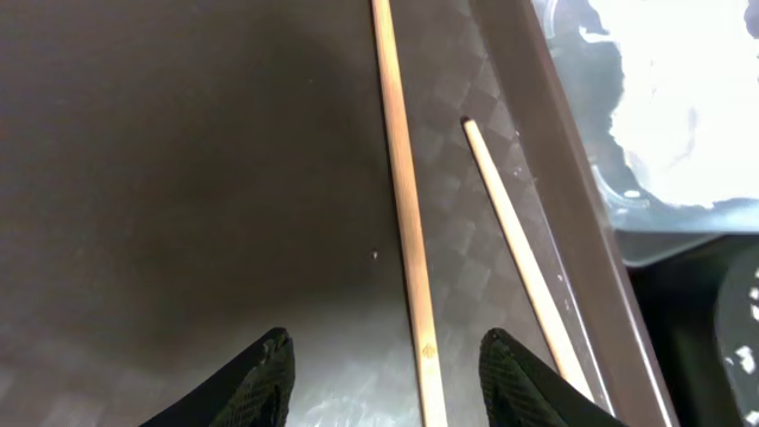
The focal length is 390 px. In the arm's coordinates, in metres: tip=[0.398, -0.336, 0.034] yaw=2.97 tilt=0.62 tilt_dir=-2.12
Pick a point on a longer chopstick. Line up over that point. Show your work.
Longer chopstick: at (403, 214)
Spot straight below the gripper: (352, 326)
Offset right in the image ≈ 0.017 m
Offset up in the image ≈ 0.038 m
Image right, in the arm's axes = (cos(yaw), sin(yaw)) = (cos(2.97), sin(2.97)) = (-0.985, 0.171)
Image up, in the arm's axes = (-sin(yaw), cos(yaw)) = (-0.171, -0.985)
Move = offset right × image right + offset up × image up = 0.017 × (-0.985, 0.171) + 0.038 × (-0.171, -0.985) = (-0.023, -0.035) m
Target = tip + move = (0.398, -0.336) + (-0.023, -0.035) = (0.375, -0.371) m
Distance to move = √((-0.023)² + (-0.035)²) = 0.042 m
Lined up to begin with (within 0.02 m)? 0.042 ≥ 0.02, so no
